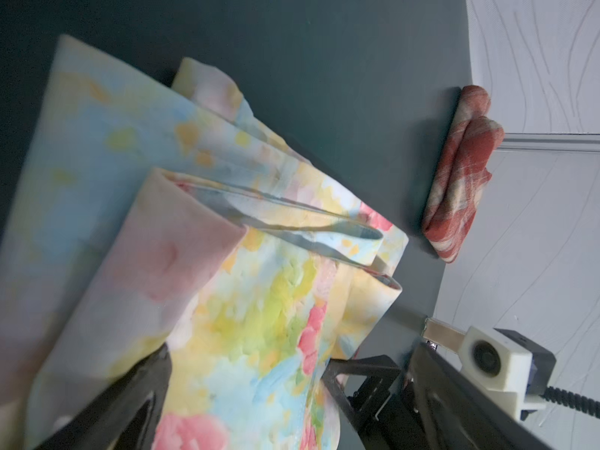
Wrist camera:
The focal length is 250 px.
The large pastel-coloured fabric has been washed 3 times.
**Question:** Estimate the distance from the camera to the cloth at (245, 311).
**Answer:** About 11.0 centimetres.

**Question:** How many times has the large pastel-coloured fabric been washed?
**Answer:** 3 times

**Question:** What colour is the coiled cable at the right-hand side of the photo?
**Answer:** Black

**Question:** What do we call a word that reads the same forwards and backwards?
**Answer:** A palindrome

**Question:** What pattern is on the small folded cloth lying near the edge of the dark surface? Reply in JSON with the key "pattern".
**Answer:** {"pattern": "plaid"}

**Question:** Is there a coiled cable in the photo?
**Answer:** Yes, there is.

